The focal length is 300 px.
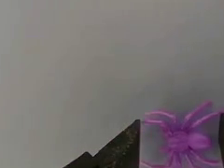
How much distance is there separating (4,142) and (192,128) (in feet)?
0.24

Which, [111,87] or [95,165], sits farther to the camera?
[111,87]

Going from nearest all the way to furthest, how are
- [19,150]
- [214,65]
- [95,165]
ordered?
[95,165] → [214,65] → [19,150]

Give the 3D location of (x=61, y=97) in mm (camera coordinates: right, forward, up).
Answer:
(-18, 116, -5)

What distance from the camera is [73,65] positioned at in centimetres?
11.4

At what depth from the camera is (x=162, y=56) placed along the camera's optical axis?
105mm

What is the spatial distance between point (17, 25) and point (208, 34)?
71 mm

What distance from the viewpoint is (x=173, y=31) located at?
104 mm

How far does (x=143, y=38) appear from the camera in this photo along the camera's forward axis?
10.6 cm

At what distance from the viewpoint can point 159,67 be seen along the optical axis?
0.347ft

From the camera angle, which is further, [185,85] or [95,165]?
[185,85]

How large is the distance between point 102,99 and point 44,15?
38 mm

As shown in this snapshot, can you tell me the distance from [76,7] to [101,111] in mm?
39

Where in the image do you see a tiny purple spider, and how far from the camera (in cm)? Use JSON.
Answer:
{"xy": [180, 145], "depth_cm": 10.5}

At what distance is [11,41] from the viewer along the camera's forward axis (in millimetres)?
120

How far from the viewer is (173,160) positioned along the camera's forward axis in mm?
108

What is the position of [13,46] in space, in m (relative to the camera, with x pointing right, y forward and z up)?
(-0.037, 0.120, 0.015)

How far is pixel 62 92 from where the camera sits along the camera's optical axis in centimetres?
11.6
